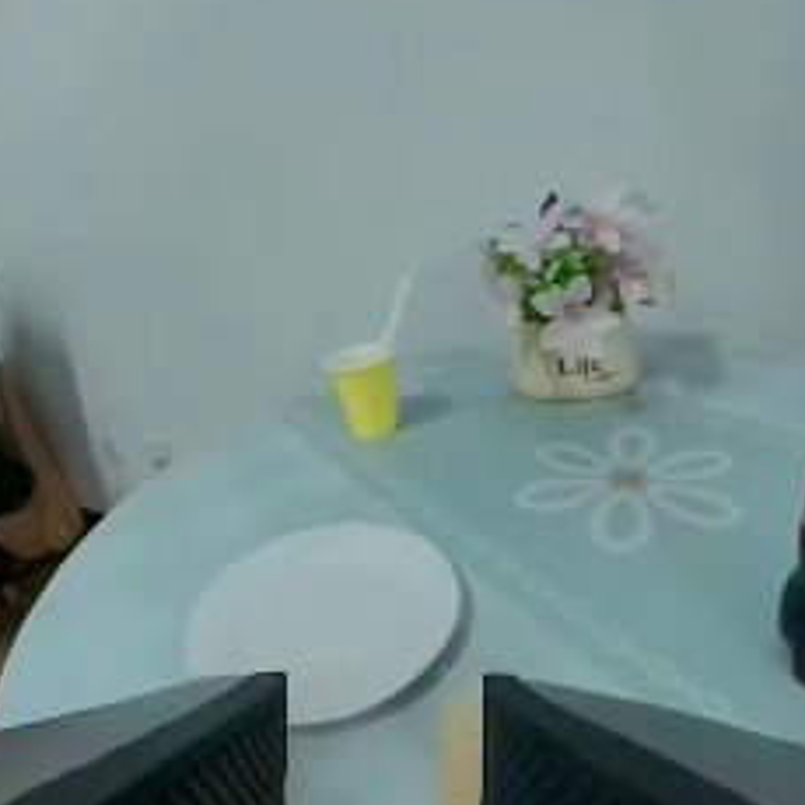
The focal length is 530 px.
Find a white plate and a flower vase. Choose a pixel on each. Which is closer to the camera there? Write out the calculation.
White plate: at (348, 607), depth: about 28.4 cm
Flower vase: at (533, 369), depth: about 48.8 cm
Comparison: 28.4 < 48.8
Answer: white plate
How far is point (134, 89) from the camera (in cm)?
101.4
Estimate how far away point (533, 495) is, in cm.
35.7
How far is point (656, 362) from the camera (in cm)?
53.4
